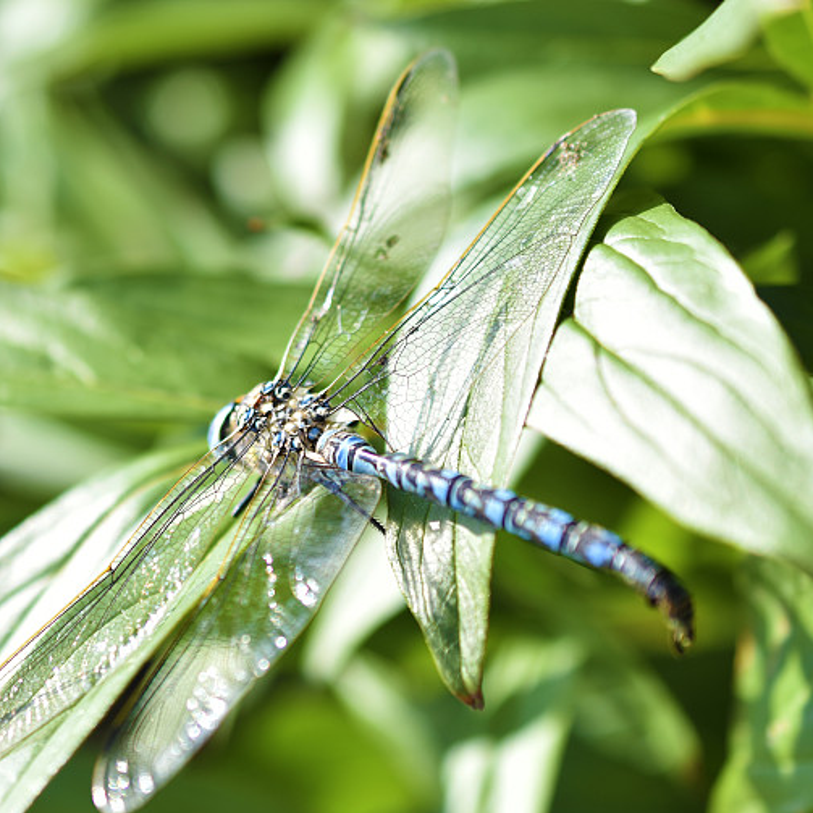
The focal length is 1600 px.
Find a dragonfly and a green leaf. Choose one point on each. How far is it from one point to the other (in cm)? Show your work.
Dragonfly: at (332, 464), depth ≈ 18.3 cm
Green leaf: at (497, 387), depth ≈ 15.8 cm
Difference in the image plane ≈ 1.8 cm
Depth difference = 18.3 - 15.8 = 2.5 cm
Distance = √(difference in the image plane² + depth difference²) = √(1.8² + 2.5²) = 3.1 cm
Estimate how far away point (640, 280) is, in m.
0.146
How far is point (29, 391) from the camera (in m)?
0.183
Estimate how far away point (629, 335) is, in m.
0.144
